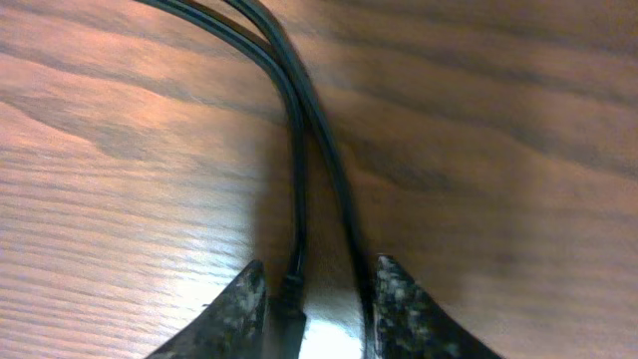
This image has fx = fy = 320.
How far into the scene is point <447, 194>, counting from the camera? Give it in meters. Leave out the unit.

0.091

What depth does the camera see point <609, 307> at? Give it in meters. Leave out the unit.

0.090

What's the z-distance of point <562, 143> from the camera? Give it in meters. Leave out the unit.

0.087

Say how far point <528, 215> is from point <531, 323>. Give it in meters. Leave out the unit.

0.032

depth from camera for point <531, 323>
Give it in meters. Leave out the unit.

0.093

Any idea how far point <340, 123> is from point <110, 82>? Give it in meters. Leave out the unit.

0.071

